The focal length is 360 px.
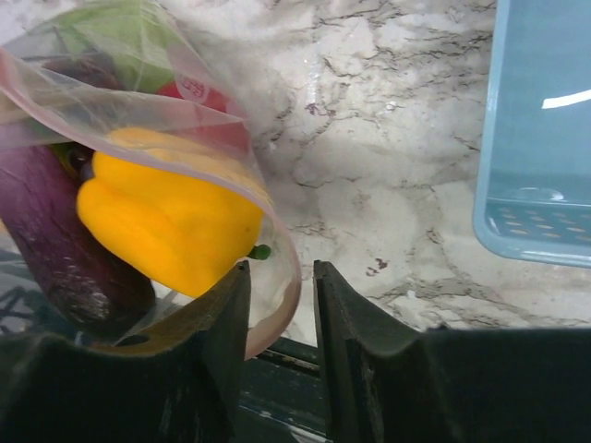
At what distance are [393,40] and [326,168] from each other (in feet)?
0.342

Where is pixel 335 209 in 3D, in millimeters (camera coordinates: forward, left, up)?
(298, -31, 12)

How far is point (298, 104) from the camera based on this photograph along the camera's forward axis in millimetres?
291

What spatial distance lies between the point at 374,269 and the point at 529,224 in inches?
4.81

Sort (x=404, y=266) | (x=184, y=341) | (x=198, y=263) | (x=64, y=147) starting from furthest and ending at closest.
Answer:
1. (x=404, y=266)
2. (x=64, y=147)
3. (x=198, y=263)
4. (x=184, y=341)

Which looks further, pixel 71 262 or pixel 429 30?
pixel 429 30

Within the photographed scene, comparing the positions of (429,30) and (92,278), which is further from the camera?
(429,30)

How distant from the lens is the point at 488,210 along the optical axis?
22.8 centimetres

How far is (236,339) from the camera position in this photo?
12.2 cm

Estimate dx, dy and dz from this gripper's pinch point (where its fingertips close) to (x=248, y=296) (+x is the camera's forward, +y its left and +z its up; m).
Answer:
(0.000, 0.015, -0.011)

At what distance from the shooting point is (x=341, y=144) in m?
0.285

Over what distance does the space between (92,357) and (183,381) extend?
0.103 ft

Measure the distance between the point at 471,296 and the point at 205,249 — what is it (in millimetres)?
209

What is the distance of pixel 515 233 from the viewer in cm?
18.4

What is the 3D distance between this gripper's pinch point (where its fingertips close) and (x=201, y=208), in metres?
0.047

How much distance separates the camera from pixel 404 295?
29.2 centimetres

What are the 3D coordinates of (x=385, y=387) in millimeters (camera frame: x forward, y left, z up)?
(48, -12, -22)

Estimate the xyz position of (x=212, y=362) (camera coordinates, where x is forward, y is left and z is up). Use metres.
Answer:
(0.090, 0.021, -0.034)

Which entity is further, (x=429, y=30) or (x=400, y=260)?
(x=400, y=260)

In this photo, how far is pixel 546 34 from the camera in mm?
220

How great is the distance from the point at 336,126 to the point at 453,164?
9.2 centimetres

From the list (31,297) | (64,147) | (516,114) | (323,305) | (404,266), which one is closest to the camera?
(323,305)

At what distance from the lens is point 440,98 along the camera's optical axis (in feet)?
0.826

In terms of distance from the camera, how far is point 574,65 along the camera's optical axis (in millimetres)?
218

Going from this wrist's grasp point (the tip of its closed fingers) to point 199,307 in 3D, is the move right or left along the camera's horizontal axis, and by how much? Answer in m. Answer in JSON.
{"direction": "left", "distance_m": 0.021}

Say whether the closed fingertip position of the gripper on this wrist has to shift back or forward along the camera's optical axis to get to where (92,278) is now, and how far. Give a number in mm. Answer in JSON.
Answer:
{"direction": "forward", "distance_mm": 31}

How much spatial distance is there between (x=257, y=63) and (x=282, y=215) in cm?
12.8
